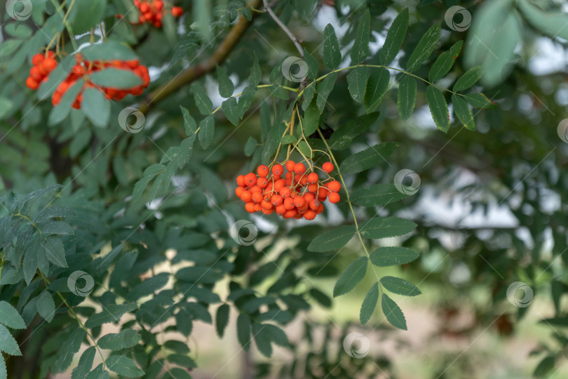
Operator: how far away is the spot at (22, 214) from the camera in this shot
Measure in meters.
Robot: The camera is 0.510 m from the spot at (22, 214).
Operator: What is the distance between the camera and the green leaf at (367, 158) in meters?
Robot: 0.532 m from the camera.
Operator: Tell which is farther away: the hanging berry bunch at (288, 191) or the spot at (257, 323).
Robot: The spot at (257, 323), by depth.
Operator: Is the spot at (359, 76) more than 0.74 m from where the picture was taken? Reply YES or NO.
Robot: NO
